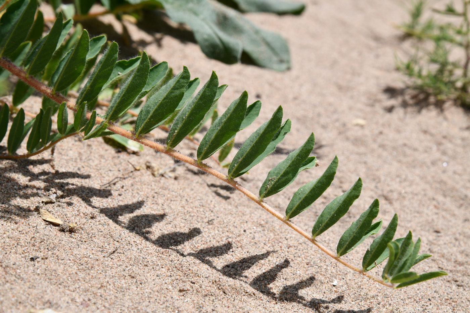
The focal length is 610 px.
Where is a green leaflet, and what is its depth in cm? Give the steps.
Position in the image: (192, 112)
Endpoints: (168, 147), (218, 78)
Apparent span = √((218 - 168)² + (147 - 78)²) = 85 px
Physical span ≈ 2.4 cm
Distance from the camera = focal length · physical span / apparent span = 610 · 2.4 / 85 = 17.2 cm
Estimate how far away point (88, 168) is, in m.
0.205
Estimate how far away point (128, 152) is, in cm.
22.2
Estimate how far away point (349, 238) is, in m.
0.171
